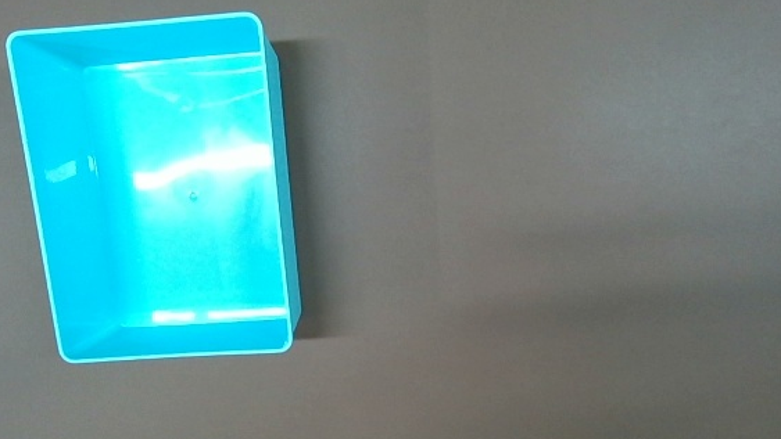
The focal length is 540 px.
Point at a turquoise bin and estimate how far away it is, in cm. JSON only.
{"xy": [153, 118], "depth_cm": 59.7}
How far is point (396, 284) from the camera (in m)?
0.623
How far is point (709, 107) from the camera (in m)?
0.582
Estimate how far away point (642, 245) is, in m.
0.610
